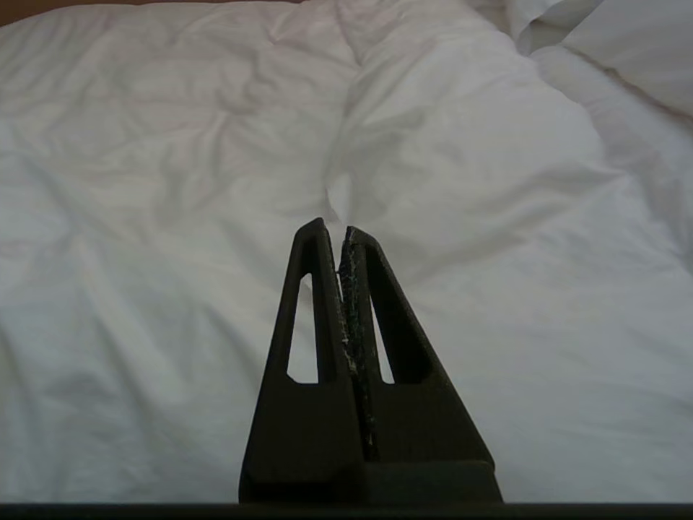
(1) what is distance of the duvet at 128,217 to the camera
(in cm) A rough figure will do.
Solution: Roughly 53 centimetres from the viewpoint.
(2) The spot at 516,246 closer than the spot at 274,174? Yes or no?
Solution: Yes
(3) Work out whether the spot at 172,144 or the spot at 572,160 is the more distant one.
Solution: The spot at 172,144 is farther.
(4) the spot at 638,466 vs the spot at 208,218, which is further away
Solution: The spot at 208,218 is deeper.
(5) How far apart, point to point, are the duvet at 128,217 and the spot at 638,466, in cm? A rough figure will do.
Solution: About 53 centimetres, straight-line.
